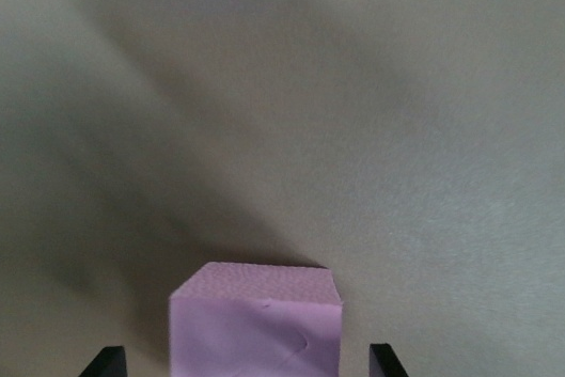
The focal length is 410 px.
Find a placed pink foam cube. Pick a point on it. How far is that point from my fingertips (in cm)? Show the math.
Where the fingertips would meet: pixel (248, 350), depth ≈ 16.4 cm
Placed pink foam cube: pixel (255, 329), depth ≈ 14.1 cm
Forward = object depth − fingertip depth = 14.1 − 16.4 = -2.3 cm
Right of the fingertips ≈ 0.4 cm
Down from the fingertips ≈ -1.6 cm
Total distance = √(forward² + right² + down²) = √((-2.3)² + 0.4² + (-1.6)²) = 2.8 cm
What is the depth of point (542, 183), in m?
0.19
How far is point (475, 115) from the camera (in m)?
0.19
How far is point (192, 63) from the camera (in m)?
0.20
